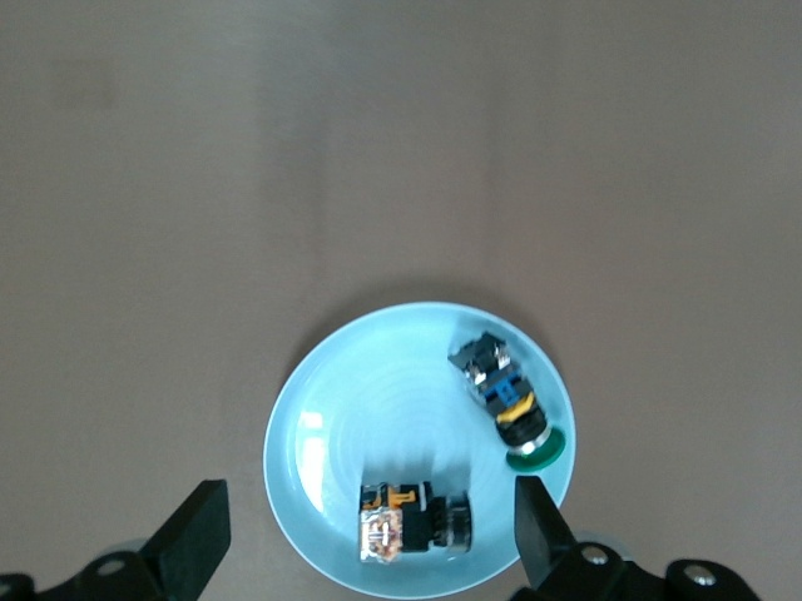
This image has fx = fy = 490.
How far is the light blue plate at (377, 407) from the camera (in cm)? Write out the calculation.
True size ≈ 18.3 cm
Opposite edges: (265, 450), (574, 450)
Size in pixels = 574 - 265 = 309 px
Depth = focal length × true size / size in pixels = 490 × 18.3 / 309 = 29.0 cm
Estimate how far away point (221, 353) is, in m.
0.278
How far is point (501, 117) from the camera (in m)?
0.278
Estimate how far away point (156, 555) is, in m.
0.112
